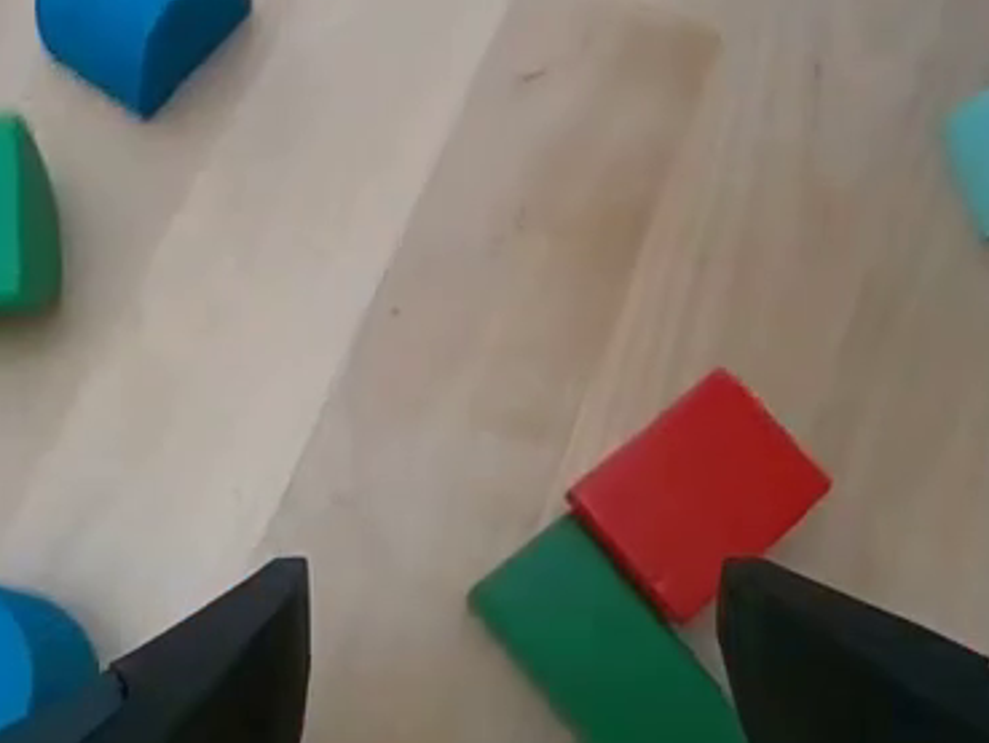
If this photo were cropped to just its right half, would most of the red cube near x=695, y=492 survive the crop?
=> Yes.
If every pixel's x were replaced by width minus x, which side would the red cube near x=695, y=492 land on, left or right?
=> Left.
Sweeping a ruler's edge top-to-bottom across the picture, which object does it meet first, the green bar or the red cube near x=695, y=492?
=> The red cube.
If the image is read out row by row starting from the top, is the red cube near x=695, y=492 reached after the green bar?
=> No.
